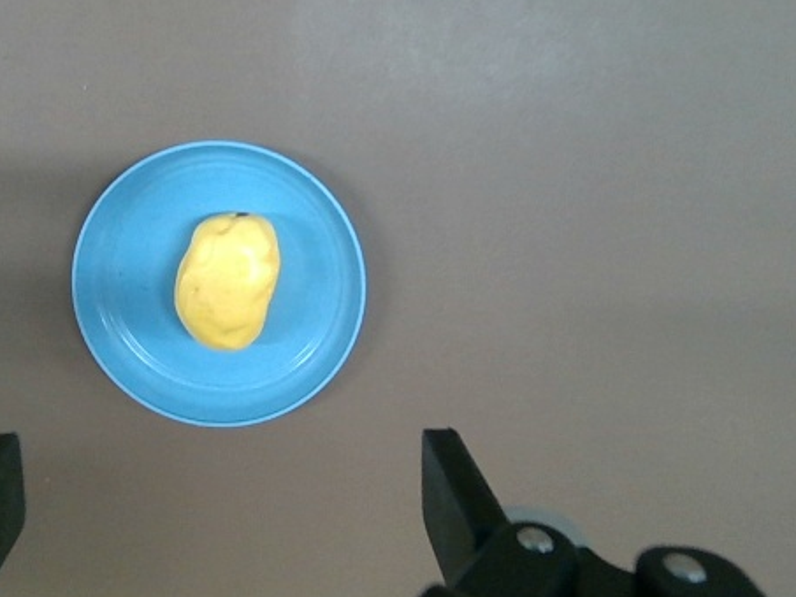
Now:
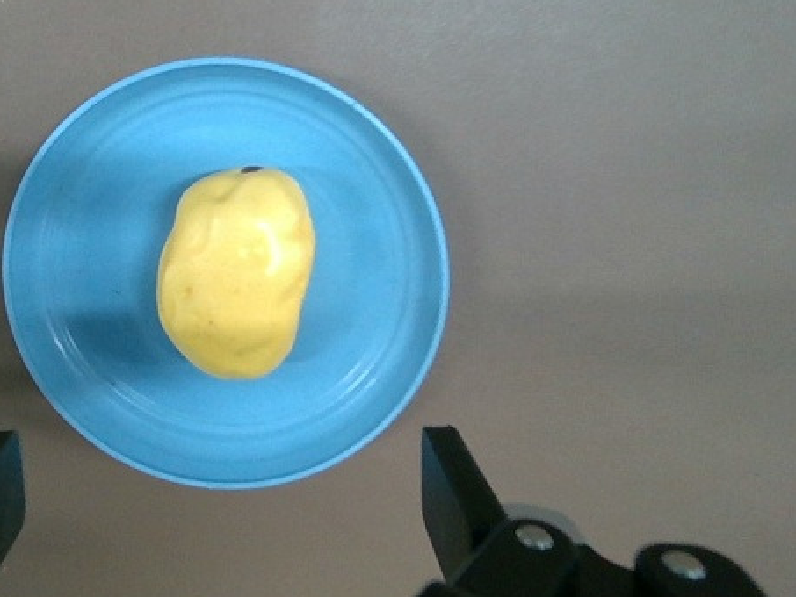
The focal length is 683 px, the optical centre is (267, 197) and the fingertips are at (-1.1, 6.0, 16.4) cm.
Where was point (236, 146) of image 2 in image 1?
[234, 197]
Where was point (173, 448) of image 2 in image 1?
[176, 396]
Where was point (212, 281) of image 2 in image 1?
[212, 285]
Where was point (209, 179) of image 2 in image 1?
[215, 219]
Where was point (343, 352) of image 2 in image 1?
[296, 338]
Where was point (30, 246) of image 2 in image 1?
[91, 255]
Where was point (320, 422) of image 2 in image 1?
[277, 384]
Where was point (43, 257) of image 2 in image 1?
[98, 263]
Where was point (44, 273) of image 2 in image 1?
[98, 273]
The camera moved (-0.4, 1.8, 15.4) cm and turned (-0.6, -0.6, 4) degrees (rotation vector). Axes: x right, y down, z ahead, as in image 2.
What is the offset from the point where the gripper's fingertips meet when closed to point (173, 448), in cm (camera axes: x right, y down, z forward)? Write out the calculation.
In image 1: (176, 396)
Lens distortion: small
Corrected for the turn = (176, 396) rotated by (0.6, 0.6, -4) degrees = (197, 394)
Shift in y = 394 - 448 = -54 px
Pixels from centre = 394 - 197 = 197 px
Depth = (focal length * move down - pixels from centre * move ahead) / shift = (683 * 1.8 - 197 * 15.4) / (-54) = (1229.4 - 3033.8) / (-54) = -1804.4 / (-54) = 33.4 cm
Right of the camera = (x - centre x) * depth / focal length = (173 - 267) * 33.4 / 683 = -4.6 cm
Down from the camera = (y - centre y) * depth / focal length = (448 - 197) * 33.4 / 683 = 12.3 cm
Offset = (right, down, depth) - fingertips = (-4.6, 12.3, 33.4) - (-1.1, 6.0, 16.4) = (-3.5, 6.3, 17.0) cm
Between the fingers? no
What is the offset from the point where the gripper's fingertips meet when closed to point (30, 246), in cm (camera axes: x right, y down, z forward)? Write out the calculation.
In image 1: (91, 255)
Lens distortion: small
Corrected for the turn = (91, 255) rotated by (0.6, 0.6, -4) degrees = (103, 260)
Shift in x = 103 - 30 = 73 px
Pixels from centre = 103 - 267 = -164 px
Depth = (focal length * move right - pixels from centre * move ahead) / shift = (683 * (-0.4) - (-164) * 15.4) / 73 = (-273.2 - (-2525.6)) / 73 = 2252.4 / 73 = 30.9 cm
Right of the camera = (x - centre x) * depth / focal length = (30 - 267) * 30.9 / 683 = -10.7 cm
Down from the camera = (y - centre y) * depth / focal length = (246 - 197) * 30.9 / 683 = 2.2 cm
Offset = (right, down, depth) - fingertips = (-10.7, 2.2, 30.9) - (-1.1, 6.0, 16.4) = (-9.6, -3.8, 14.5) cm
Between the fingers? no
